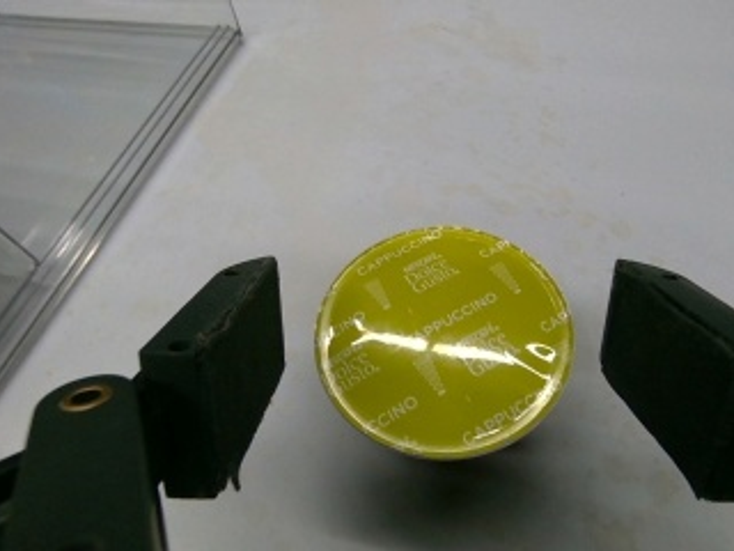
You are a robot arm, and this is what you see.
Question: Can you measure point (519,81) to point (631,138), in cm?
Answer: roughly 5.2 cm

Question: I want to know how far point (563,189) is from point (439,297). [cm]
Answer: roughly 8.9 cm

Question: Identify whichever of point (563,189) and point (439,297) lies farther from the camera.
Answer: point (563,189)

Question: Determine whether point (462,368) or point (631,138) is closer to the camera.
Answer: point (462,368)

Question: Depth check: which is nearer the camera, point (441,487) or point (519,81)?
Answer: point (441,487)

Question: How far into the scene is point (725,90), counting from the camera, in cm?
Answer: roughly 18.7 cm

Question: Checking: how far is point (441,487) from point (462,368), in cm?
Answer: roughly 4.2 cm

